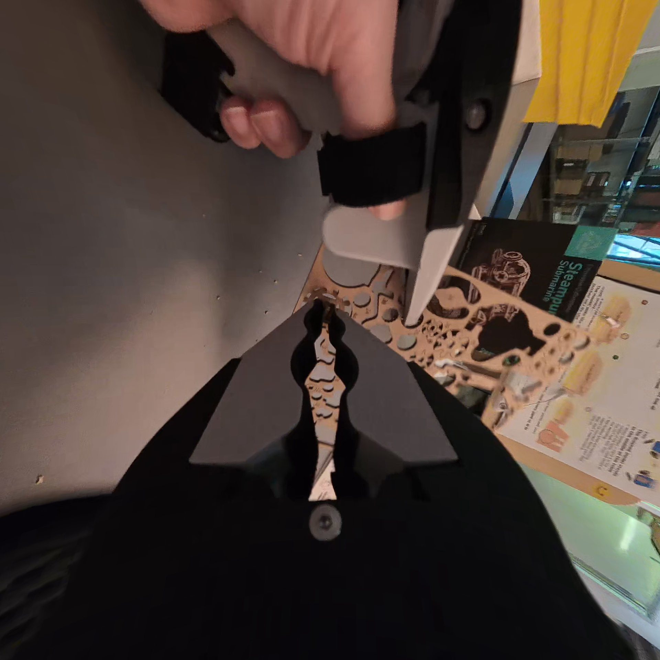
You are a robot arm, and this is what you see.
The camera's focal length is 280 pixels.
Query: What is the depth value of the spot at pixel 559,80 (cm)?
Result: 34.7 cm
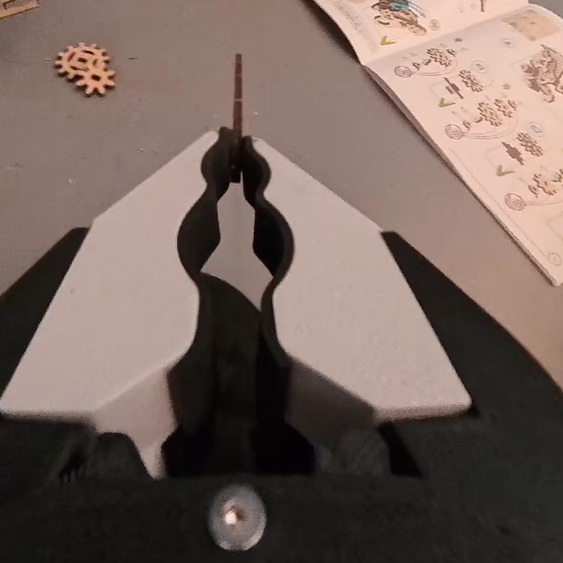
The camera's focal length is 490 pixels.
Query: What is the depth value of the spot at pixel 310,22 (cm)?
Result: 28.5 cm
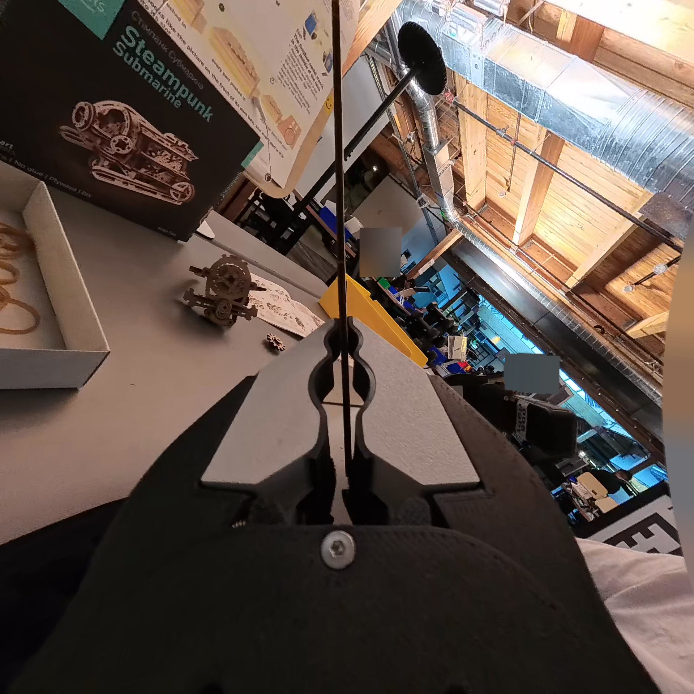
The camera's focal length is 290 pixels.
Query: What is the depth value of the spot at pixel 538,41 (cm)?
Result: 218.2 cm
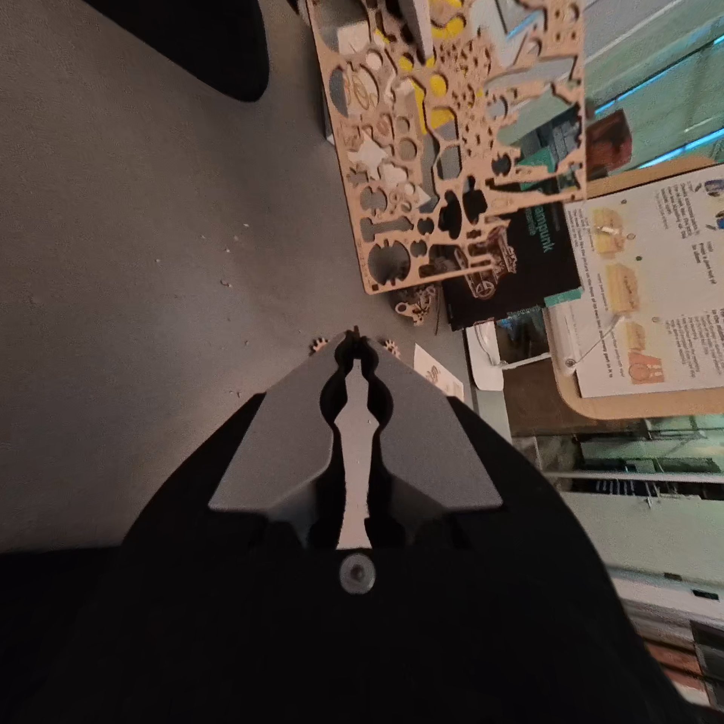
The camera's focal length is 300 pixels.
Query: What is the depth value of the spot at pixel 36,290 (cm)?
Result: 13.2 cm
